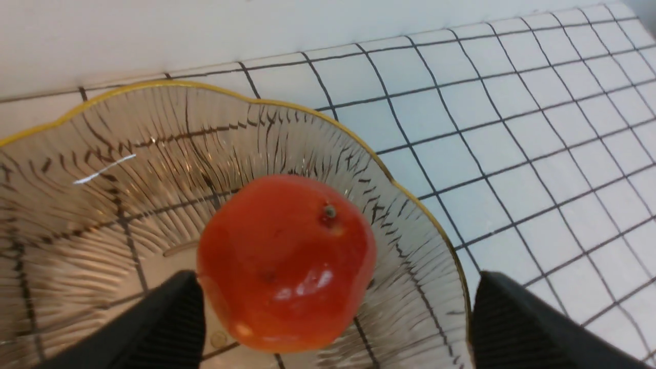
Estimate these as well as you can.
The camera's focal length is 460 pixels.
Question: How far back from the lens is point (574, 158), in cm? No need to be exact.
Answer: Point (574, 158) sits about 39 centimeters away.

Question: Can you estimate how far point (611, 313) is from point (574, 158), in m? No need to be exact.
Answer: Looks like 0.13 meters.

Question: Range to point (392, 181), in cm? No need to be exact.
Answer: I'd estimate 26 centimeters.

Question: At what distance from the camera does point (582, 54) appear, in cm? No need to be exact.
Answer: Somewhere near 48 centimeters.

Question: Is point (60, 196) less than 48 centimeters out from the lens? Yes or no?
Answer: yes

